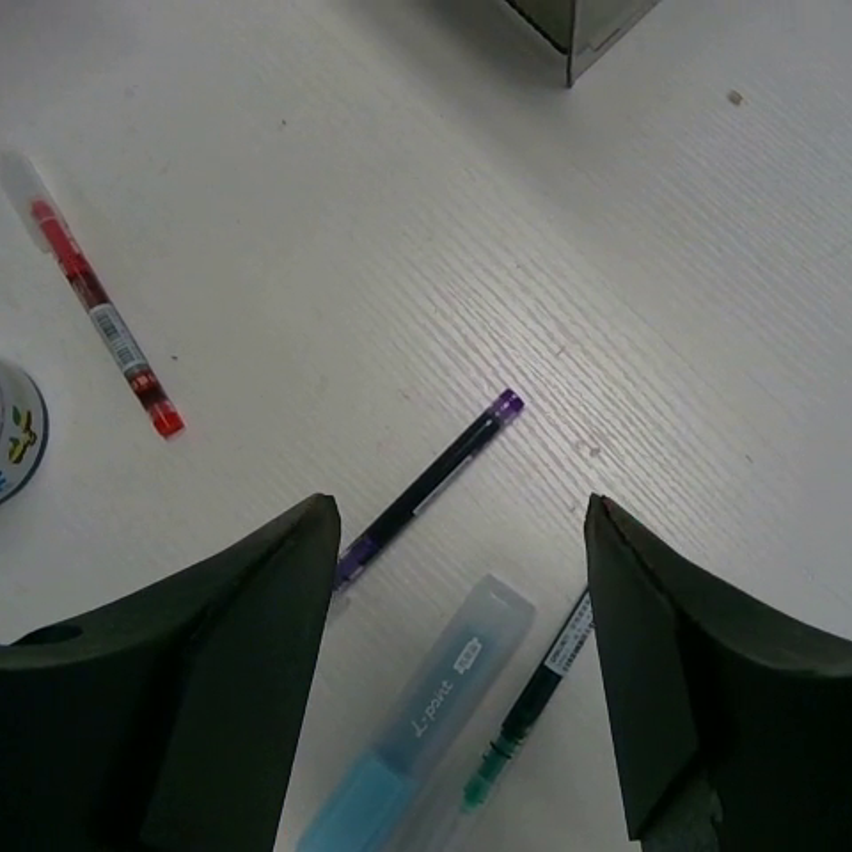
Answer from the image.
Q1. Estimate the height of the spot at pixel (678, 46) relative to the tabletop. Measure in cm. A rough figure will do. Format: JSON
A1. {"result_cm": 0}

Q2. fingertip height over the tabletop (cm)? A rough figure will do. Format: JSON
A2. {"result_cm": 11}

